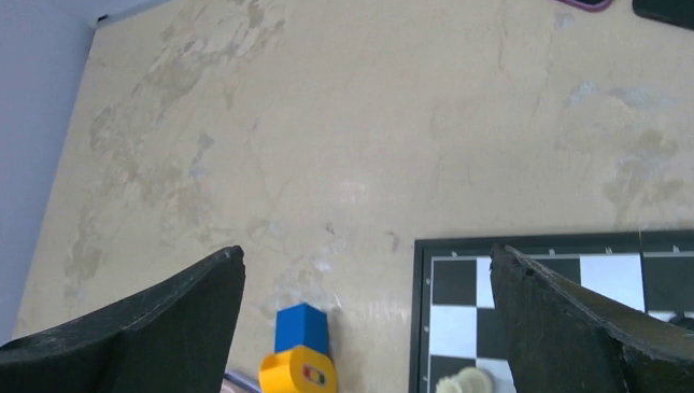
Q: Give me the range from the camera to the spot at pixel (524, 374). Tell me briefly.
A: 11.4 cm from the camera.
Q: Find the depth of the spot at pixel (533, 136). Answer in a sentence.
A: That's 36.4 cm.
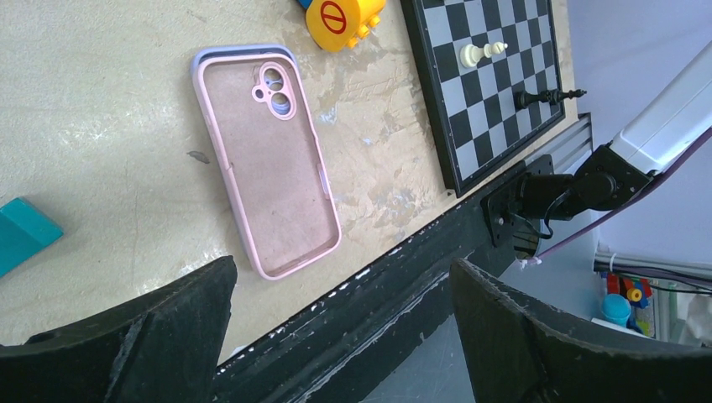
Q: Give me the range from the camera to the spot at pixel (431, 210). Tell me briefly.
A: 39.9 cm from the camera.
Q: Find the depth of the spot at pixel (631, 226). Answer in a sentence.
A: That's 69.7 cm.
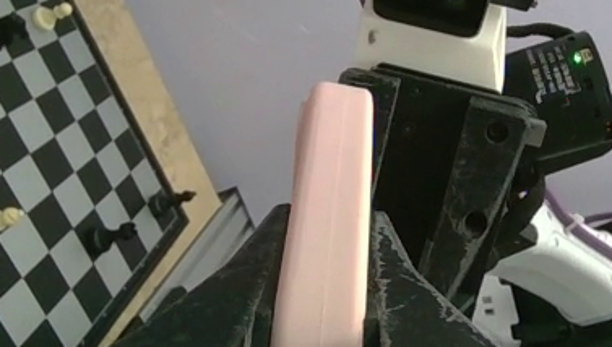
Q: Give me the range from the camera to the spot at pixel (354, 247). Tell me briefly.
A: 10.4 cm from the camera.
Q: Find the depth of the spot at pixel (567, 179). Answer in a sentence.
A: That's 80.3 cm.
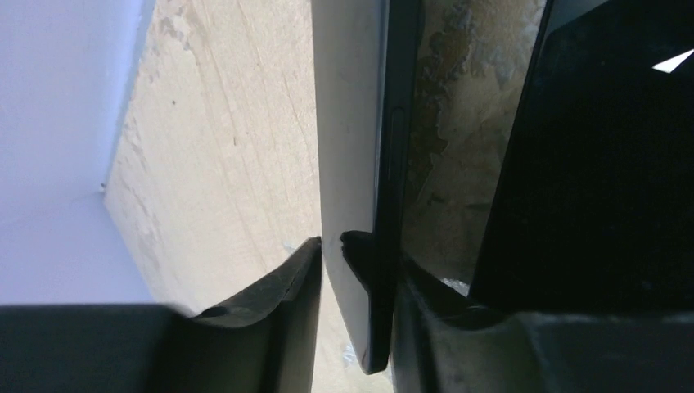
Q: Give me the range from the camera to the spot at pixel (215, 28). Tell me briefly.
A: 18.2 cm from the camera.
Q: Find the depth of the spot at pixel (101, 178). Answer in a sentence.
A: That's 73.6 cm.
